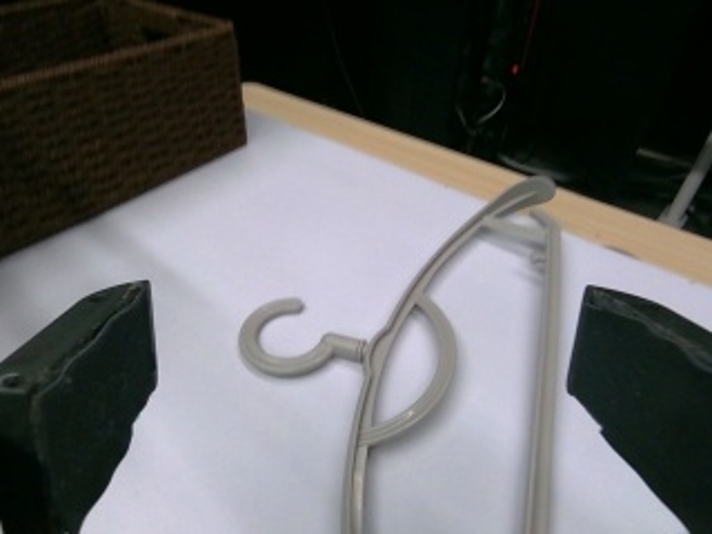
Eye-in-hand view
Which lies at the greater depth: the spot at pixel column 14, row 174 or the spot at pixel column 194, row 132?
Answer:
the spot at pixel column 194, row 132
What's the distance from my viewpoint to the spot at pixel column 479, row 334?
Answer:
about 12.7in
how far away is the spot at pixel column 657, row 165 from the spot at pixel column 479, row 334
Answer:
about 77.3in
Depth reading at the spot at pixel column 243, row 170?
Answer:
about 18.6in
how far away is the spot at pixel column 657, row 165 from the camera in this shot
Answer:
about 75.7in
